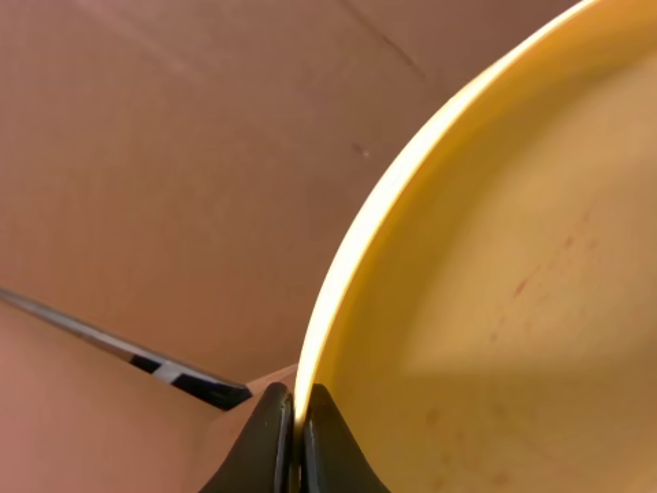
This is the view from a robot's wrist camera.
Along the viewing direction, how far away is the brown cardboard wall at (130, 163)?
Estimated at 524 millimetres.
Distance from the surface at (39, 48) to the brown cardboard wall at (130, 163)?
Around 149 millimetres.
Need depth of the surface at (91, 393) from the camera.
889 millimetres, roughly.
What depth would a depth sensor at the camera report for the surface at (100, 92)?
Roughly 455 millimetres from the viewpoint.
